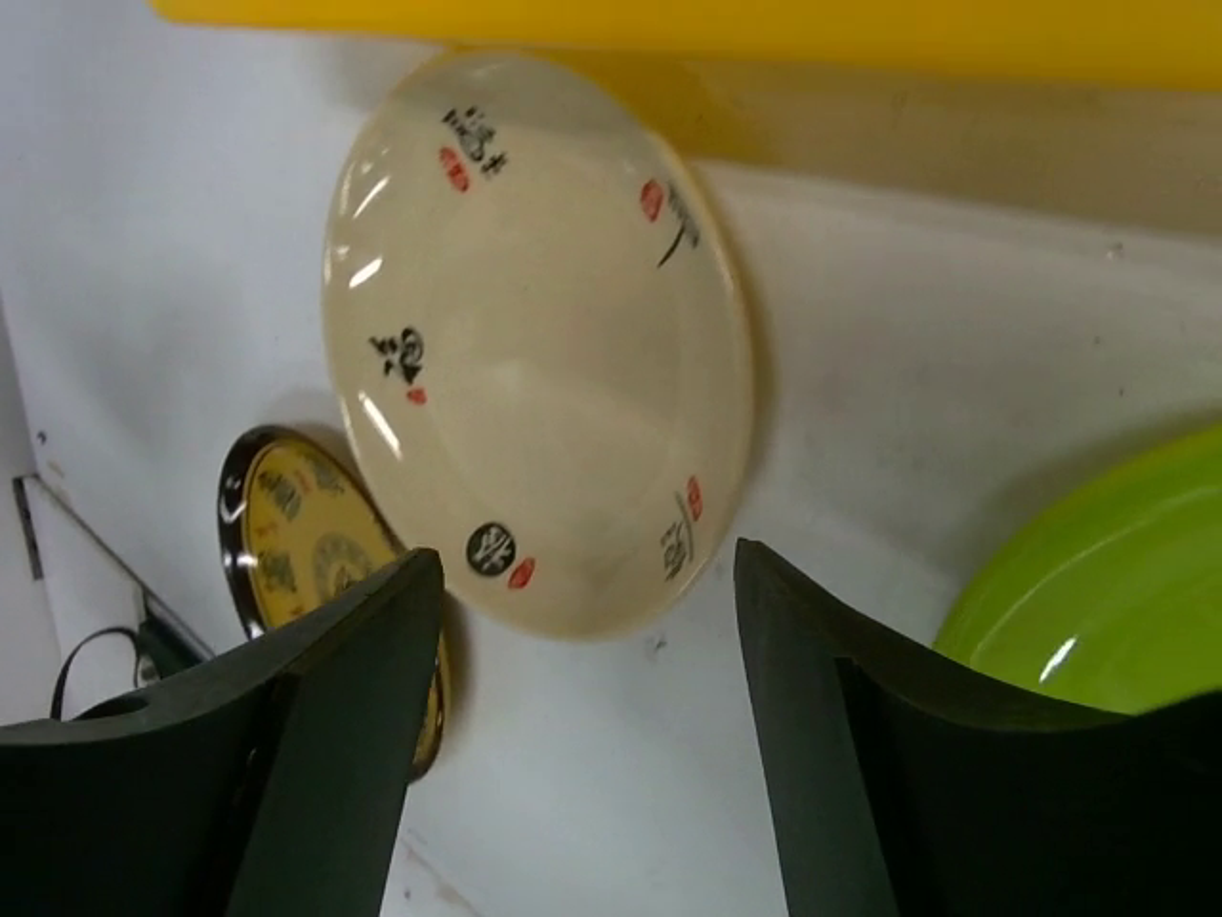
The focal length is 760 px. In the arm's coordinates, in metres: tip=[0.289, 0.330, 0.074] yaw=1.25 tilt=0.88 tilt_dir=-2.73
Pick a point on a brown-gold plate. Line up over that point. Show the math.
Brown-gold plate: pixel (306, 553)
Where the gripper would land: (693, 512)
Gap right in the image ≈ -0.196 m
Gap up in the image ≈ -0.059 m
Image right, in the arm's axes = (cos(yaw), sin(yaw)) = (cos(1.25), sin(1.25)) = (0.315, 0.949)
Image up, in the arm's axes = (-sin(yaw), cos(yaw)) = (-0.949, 0.315)
Move = gap right · image right + gap up · image up = -0.196 · (0.315, 0.949) + (-0.059) · (-0.949, 0.315) = (-0.006, -0.205) m
Target = tip + move = (0.289, 0.330) + (-0.006, -0.205) = (0.283, 0.125) m
Distance to move = √((-0.006)² + (-0.205)²) = 0.205 m
Already lined up (within 0.02 m)? 0.205 ≥ 0.02, so no
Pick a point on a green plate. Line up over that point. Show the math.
Green plate: pixel (1110, 574)
Where the gripper would land: (693, 512)
Gap right in the image ≈ 0.083 m
Gap up in the image ≈ 0.006 m (measured in the arm's xy plane; from this camera angle, the point appears below the landing spot)
Image right, in the arm's axes = (cos(yaw), sin(yaw)) = (cos(1.25), sin(1.25)) = (0.315, 0.949)
Image up, in the arm's axes = (-sin(yaw), cos(yaw)) = (-0.949, 0.315)
Move = gap right · image right + gap up · image up = 0.083 · (0.315, 0.949) + 0.006 · (-0.949, 0.315) = (0.020, 0.081) m
Target = tip + move = (0.289, 0.330) + (0.020, 0.081) = (0.309, 0.411) m
Distance to move = √(0.020² + 0.081²) = 0.083 m
Already lined up (within 0.02 m)? 0.083 ≥ 0.02, so no
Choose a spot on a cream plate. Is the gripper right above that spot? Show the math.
Cream plate: pixel (533, 363)
Where the gripper would land: (693, 512)
Gap right in the image ≈ -0.053 m
Gap up in the image ≈ 0.031 m
Image right, in the arm's axes = (cos(yaw), sin(yaw)) = (cos(1.25), sin(1.25)) = (0.315, 0.949)
Image up, in the arm's axes = (-sin(yaw), cos(yaw)) = (-0.949, 0.315)
Move = gap right · image right + gap up · image up = -0.053 · (0.315, 0.949) + 0.031 · (-0.949, 0.315) = (-0.046, -0.041) m
Target = tip + move = (0.289, 0.330) + (-0.046, -0.041) = (0.243, 0.289) m
Distance to move = √((-0.046)² + (-0.041)²) = 0.062 m
Lined up (within 0.02 m)? 0.062 ≥ 0.02, so no
